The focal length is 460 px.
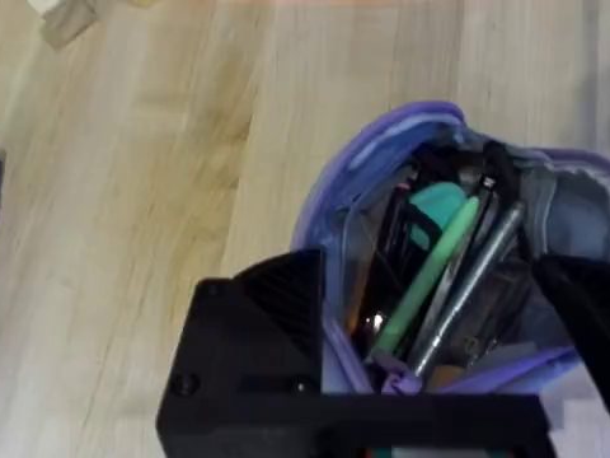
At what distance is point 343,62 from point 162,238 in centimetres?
17.4

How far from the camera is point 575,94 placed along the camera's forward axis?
29.5 centimetres

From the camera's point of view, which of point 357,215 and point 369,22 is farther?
point 369,22

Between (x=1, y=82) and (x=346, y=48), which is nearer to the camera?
(x=346, y=48)

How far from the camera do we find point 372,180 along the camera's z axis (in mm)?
241

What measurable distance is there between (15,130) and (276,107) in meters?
0.196

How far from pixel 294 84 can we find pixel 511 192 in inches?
6.59

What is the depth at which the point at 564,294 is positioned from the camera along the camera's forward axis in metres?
0.160

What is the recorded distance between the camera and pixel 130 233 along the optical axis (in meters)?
0.317

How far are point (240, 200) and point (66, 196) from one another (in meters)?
0.125

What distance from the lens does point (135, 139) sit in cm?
33.6

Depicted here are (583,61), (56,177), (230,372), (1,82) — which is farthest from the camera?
(1,82)

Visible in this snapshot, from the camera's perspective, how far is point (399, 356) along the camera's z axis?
0.746ft

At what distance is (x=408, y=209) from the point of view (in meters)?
0.252

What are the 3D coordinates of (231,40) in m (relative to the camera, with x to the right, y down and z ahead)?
(-0.054, -0.139, 0.347)

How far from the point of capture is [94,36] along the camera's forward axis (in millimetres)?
367

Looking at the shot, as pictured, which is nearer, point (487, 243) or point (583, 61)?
point (487, 243)

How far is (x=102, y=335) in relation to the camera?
0.985 feet

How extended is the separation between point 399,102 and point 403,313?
153 mm

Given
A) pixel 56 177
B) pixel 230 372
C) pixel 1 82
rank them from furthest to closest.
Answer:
pixel 1 82 > pixel 56 177 > pixel 230 372

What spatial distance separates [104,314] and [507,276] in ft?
0.804

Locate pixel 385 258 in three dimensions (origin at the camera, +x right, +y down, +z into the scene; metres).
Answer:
(0.043, 0.016, 0.244)

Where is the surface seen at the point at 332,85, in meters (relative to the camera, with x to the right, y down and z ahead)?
(0.019, -0.100, 0.324)
